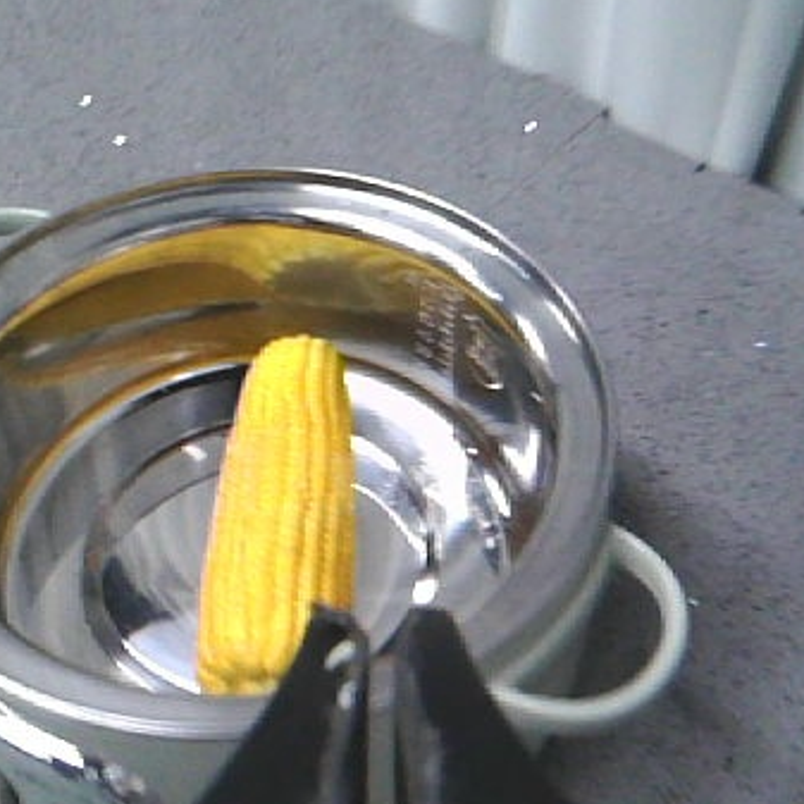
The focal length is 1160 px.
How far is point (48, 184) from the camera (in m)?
0.648
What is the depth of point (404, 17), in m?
0.769
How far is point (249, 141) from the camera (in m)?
0.678
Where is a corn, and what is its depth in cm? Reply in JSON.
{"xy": [282, 521], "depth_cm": 38.5}
